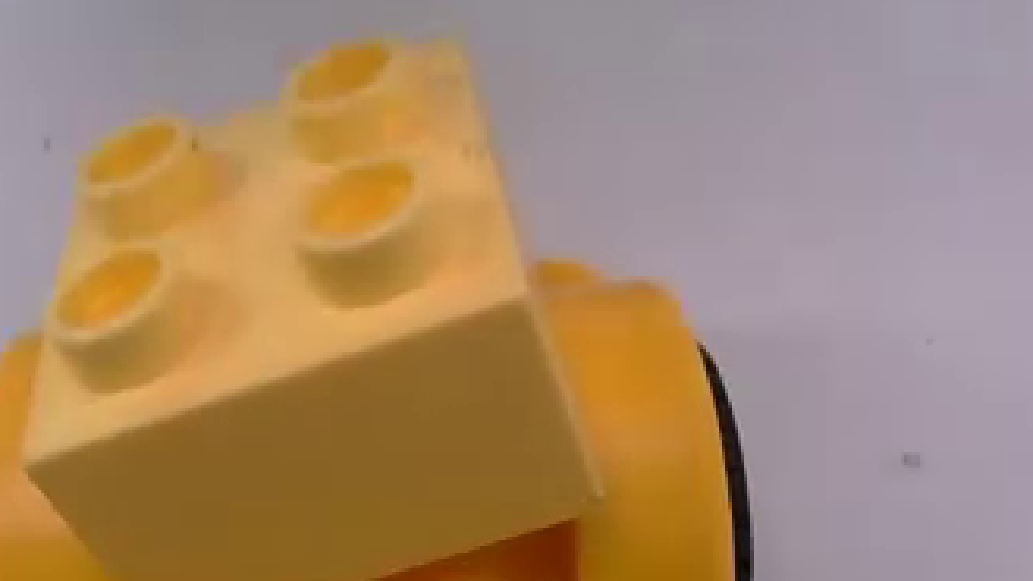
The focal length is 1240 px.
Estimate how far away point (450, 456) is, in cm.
7.7
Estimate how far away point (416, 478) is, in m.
0.08
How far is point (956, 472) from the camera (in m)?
0.12
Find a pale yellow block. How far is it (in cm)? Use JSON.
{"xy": [318, 422], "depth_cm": 7.5}
